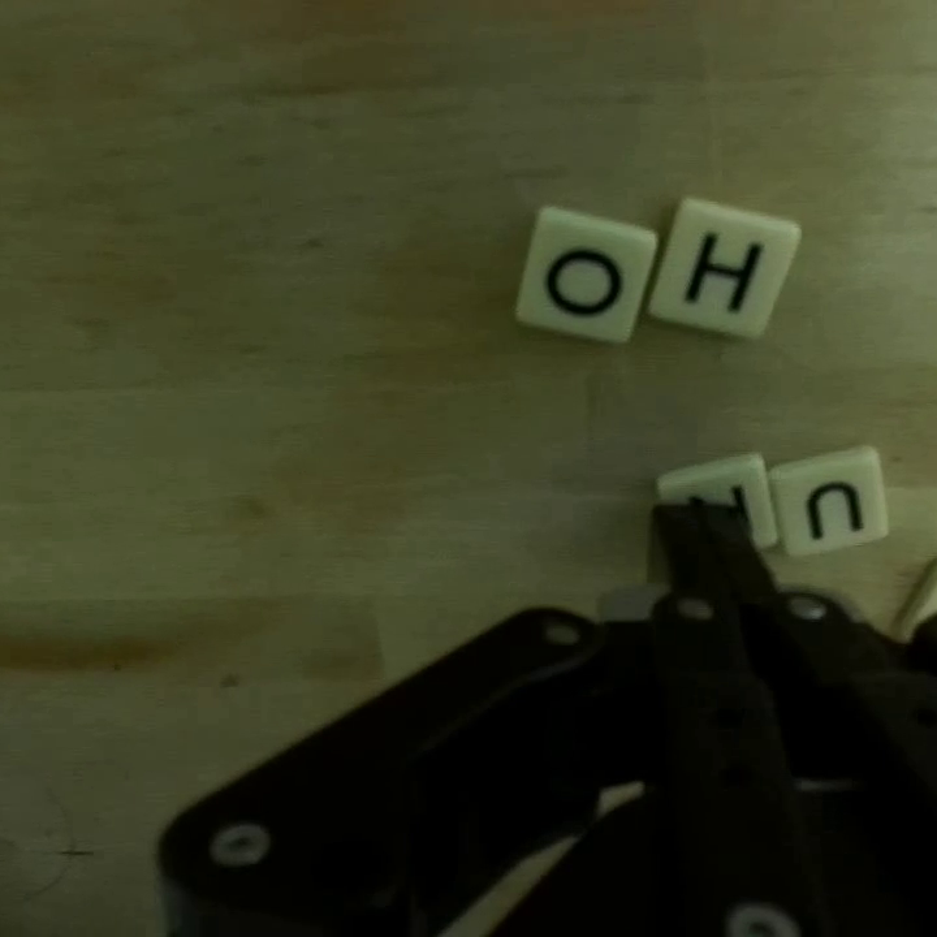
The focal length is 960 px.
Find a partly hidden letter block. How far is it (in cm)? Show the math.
Location: (825, 489)
Endpoints: (777, 512), (883, 491)
Size in the image = √((883 − 777)² + (512 − 491)²) = 108 px
Actual size ≈ 1.8 cm
Distance = focal length × actual size ÷ size in the image = 960 × 1.8 ÷ 108 = 16.0 cm
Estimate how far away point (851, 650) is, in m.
0.12
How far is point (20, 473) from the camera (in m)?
0.17
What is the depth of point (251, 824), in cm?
8.8
